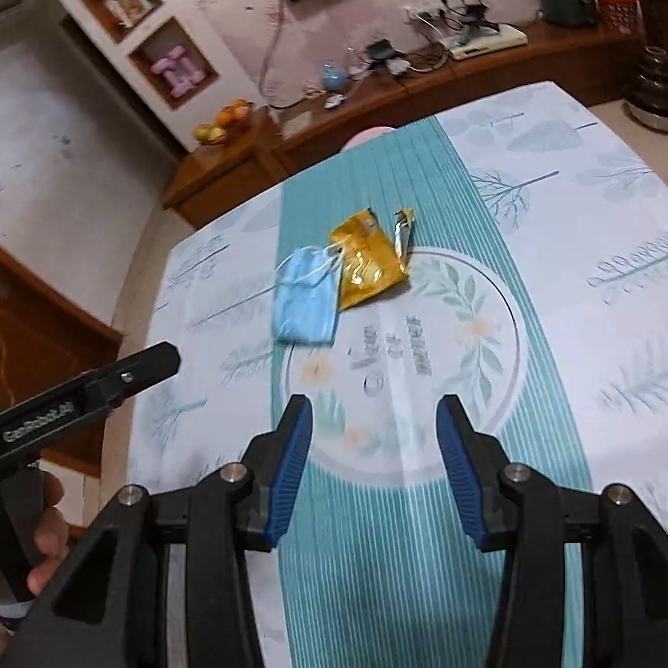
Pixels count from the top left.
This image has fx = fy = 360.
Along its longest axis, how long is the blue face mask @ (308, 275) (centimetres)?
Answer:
Probably 9.0 cm.
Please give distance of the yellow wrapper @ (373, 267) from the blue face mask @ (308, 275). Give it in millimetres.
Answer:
My estimate is 59 mm.
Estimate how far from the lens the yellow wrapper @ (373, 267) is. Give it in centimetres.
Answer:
About 30.1 cm from the camera.
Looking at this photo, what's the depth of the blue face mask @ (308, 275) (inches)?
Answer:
12.3 in, roughly.
